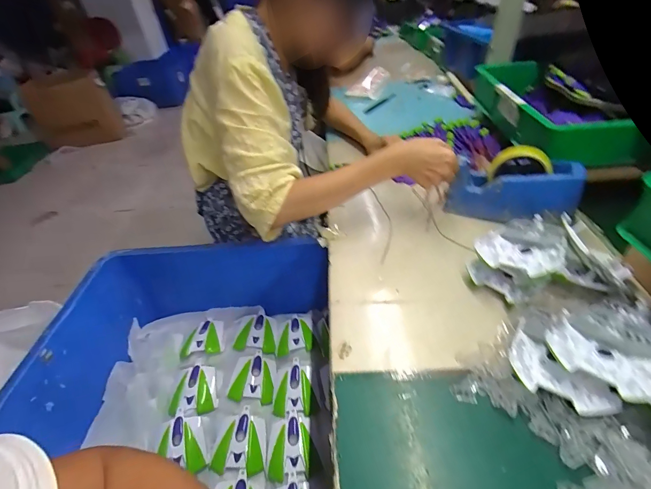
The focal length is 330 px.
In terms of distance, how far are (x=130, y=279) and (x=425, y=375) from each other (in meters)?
0.608

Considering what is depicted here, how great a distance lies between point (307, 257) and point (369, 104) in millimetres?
647

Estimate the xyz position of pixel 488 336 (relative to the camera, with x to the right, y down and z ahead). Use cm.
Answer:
(21.0, 11.9, 42.5)

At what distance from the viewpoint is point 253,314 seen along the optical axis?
30.75 inches

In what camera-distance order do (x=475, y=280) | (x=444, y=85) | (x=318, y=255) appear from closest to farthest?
(x=475, y=280) < (x=318, y=255) < (x=444, y=85)

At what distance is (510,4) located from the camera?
71.8cm

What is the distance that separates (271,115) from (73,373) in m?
0.558

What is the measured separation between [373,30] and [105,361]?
172.9cm

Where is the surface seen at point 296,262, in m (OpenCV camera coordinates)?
(-0.061, 0.039, 0.700)

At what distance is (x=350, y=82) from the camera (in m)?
1.307

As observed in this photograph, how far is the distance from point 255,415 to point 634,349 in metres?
0.581

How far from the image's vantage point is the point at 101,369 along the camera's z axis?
2.076 feet

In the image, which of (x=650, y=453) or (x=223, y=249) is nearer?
(x=650, y=453)

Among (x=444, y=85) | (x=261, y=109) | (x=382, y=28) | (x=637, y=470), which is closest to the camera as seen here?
(x=637, y=470)

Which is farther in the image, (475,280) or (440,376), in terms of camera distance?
(475,280)

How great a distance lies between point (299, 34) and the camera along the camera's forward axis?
606 mm

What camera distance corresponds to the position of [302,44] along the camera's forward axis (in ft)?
2.031

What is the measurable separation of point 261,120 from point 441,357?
43.9cm

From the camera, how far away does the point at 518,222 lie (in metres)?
0.501

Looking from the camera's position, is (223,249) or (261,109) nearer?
(261,109)

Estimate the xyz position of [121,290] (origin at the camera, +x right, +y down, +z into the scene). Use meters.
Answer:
(-0.428, 0.096, 0.689)

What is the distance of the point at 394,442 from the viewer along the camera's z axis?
13.60 inches

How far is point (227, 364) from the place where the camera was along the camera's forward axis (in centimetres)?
69.3
